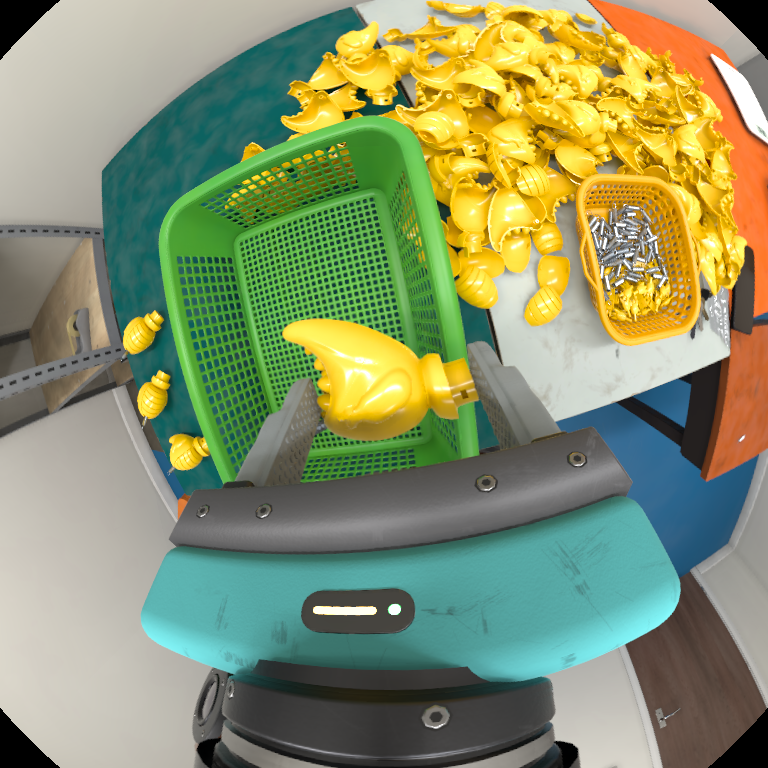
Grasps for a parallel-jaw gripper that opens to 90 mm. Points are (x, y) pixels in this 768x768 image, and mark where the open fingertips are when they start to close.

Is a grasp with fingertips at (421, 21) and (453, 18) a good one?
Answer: No

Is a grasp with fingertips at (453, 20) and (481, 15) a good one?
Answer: Yes

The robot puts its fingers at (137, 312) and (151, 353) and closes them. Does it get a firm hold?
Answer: Yes

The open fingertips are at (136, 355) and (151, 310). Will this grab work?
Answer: Yes

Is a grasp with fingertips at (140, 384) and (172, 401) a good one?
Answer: Yes

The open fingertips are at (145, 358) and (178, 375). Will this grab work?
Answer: No

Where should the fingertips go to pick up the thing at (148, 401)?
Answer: [[143, 373], [169, 417]]

